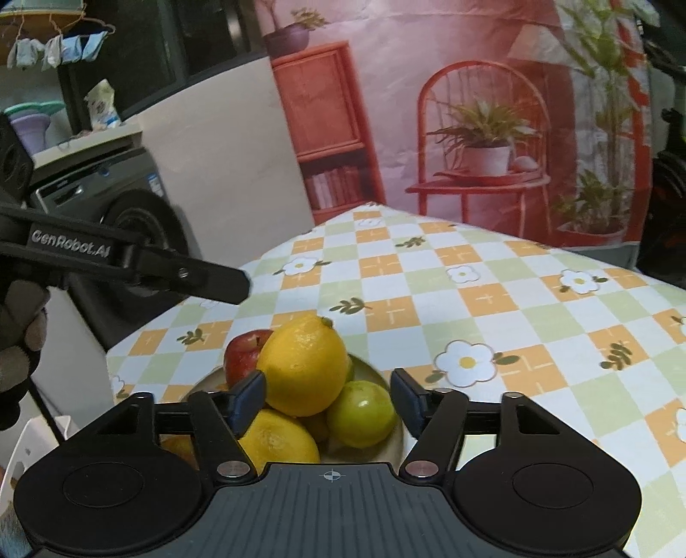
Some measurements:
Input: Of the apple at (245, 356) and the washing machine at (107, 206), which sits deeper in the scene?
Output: washing machine
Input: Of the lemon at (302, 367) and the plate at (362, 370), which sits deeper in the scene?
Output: plate
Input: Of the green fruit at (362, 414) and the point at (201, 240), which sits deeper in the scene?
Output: point at (201, 240)
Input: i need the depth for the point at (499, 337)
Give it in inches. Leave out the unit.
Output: 10.5
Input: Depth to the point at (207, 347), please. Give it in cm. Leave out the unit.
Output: 35.6
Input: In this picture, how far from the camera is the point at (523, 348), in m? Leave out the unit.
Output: 0.248
